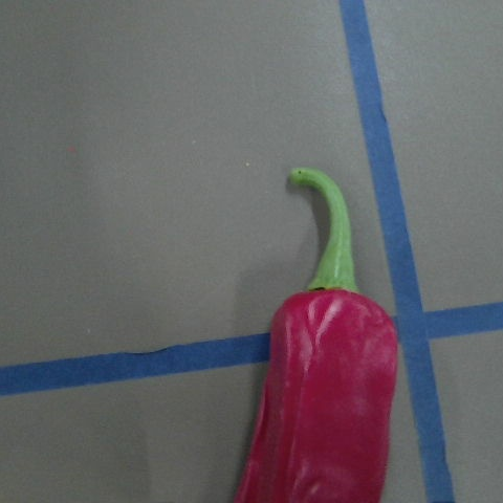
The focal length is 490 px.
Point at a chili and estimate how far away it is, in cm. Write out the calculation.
Location: (325, 410)
Opposite edges: (270, 335), (397, 357)
Size in pixels = sqrt((397 - 270)^2 + (357 - 335)^2) = 129 px
True size: about 4.0 cm
Distance from the camera = focal length * true size / size in pixels = 490 * 4.0 / 129 = 15.2 cm
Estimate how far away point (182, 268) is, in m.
0.18
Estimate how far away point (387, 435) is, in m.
0.14
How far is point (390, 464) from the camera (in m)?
0.17
